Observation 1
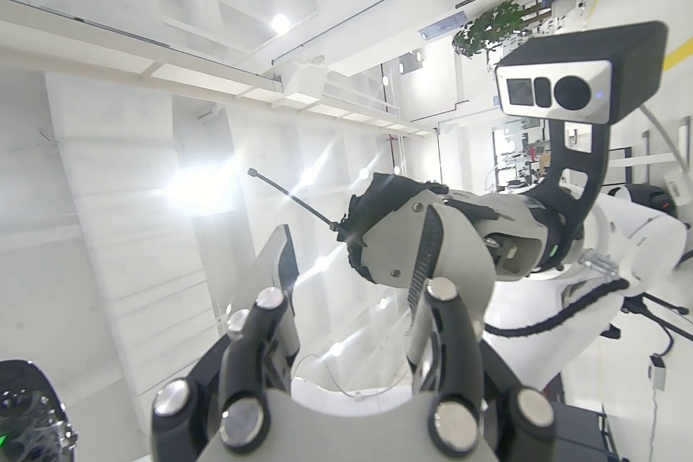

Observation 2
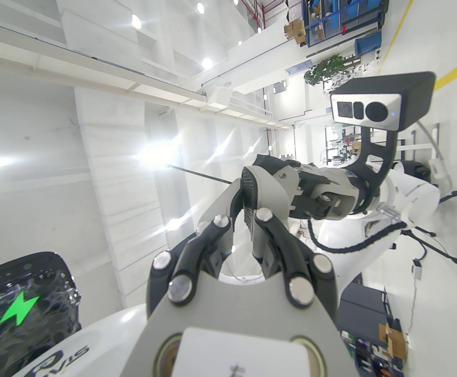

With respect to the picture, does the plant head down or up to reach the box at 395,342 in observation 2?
down
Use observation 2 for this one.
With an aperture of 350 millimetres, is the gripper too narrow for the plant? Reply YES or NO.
YES
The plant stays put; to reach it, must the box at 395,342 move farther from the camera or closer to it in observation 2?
farther
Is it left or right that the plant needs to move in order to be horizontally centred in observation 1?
left
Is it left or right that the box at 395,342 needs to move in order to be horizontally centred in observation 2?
left
